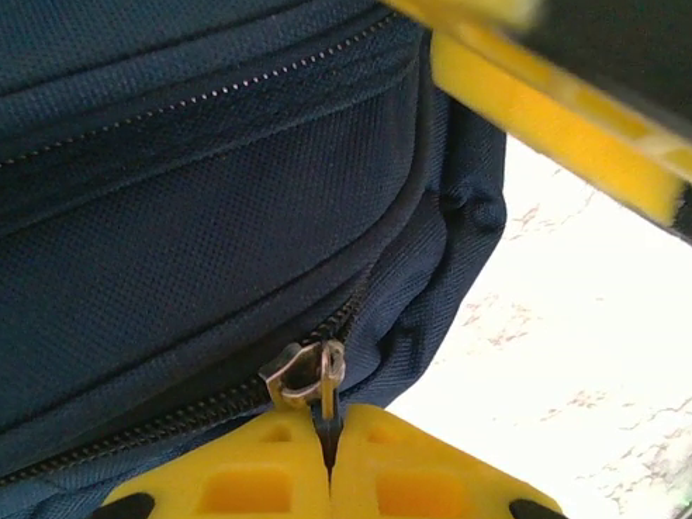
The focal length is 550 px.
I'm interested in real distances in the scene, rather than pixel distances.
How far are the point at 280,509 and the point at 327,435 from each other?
0.042ft

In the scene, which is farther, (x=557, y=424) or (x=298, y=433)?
(x=557, y=424)

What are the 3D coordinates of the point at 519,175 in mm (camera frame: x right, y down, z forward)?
(83, -40, 268)

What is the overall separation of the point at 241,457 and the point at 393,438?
2.2cm

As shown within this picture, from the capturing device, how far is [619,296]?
1.021 ft

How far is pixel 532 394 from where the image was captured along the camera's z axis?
29.0 centimetres

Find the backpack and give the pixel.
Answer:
(132, 214)

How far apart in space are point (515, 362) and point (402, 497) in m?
0.225

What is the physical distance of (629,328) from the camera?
1.043 ft

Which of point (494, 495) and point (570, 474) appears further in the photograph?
point (570, 474)

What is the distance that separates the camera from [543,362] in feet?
0.953

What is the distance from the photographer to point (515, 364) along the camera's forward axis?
28.2cm

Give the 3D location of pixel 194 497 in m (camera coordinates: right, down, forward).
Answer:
(-0.018, 0.028, 0.063)

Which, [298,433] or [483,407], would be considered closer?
[298,433]

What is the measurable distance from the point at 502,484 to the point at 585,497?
0.983ft

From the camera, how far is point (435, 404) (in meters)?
0.263

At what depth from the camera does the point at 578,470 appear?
0.313 metres

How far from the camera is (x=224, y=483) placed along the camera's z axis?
7.0 cm
